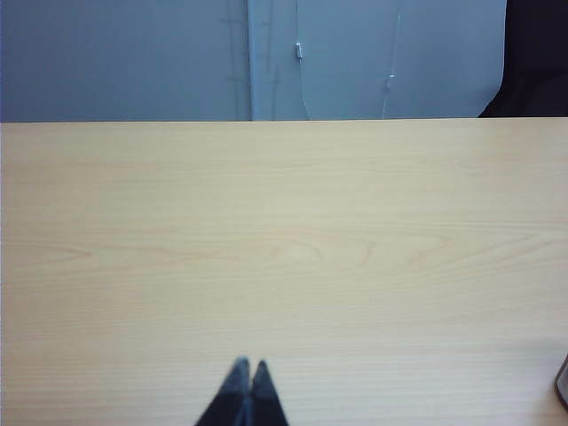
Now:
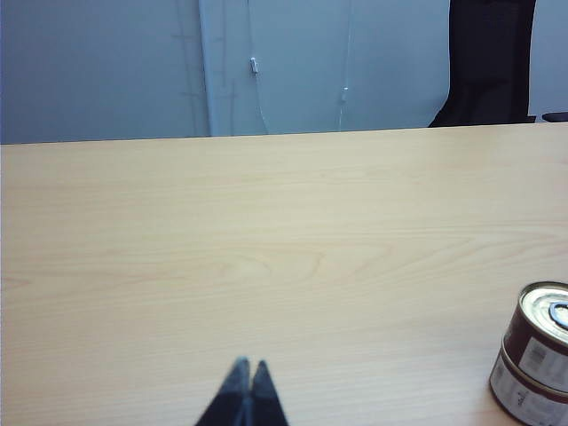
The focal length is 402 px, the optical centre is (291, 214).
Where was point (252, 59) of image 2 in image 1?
[297, 45]
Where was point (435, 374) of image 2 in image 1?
[496, 372]
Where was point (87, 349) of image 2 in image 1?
[145, 320]
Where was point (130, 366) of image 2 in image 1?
[187, 340]
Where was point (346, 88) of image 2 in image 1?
[392, 75]
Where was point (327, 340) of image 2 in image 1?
[380, 329]
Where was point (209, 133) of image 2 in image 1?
[251, 117]
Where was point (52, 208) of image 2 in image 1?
[109, 184]
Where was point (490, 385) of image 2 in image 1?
[556, 387]
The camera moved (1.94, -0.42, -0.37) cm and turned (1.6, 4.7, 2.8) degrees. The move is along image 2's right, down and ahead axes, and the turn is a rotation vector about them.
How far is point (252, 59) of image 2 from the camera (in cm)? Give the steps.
Same point in image 1: (297, 45)
Lens distortion: small
Corrected for the turn = (297, 45) rotated by (-1.6, -4.7, -2.8) degrees = (256, 58)
Parallax in x = 256 − 252 = 4 px, too small to triangulate
Estimated depth ≈ 183.3 cm
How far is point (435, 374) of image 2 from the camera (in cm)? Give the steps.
Same point in image 1: (496, 372)
Lens distortion: small
Corrected for the turn = (496, 372) rotated by (-1.6, -4.7, -2.8) degrees = (465, 370)
Parallax in x = 465 − 435 = 30 px
Pixels from centre = 465 − 291 = 174 px
Depth = (focal length × move right − pixels from centre × move ahead) ÷ parallax = (402 × 1.94 − 174 × (-0.37)) ÷ 30 = (779.88 − (-64.38)) ÷ 30 = 844.26 ÷ 30 = 28.1 cm
